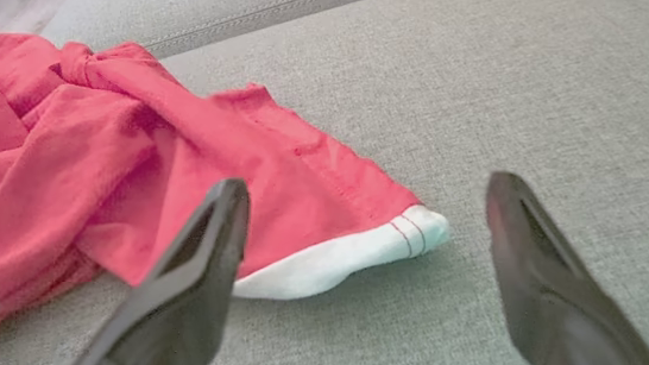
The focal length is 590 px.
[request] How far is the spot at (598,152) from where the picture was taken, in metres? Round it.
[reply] 0.21 metres
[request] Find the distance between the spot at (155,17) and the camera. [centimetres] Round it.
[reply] 59 centimetres
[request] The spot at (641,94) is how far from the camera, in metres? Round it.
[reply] 0.23 metres
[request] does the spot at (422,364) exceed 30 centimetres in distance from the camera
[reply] Nope
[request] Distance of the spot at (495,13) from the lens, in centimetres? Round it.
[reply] 33 centimetres
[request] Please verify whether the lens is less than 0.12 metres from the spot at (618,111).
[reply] Nope
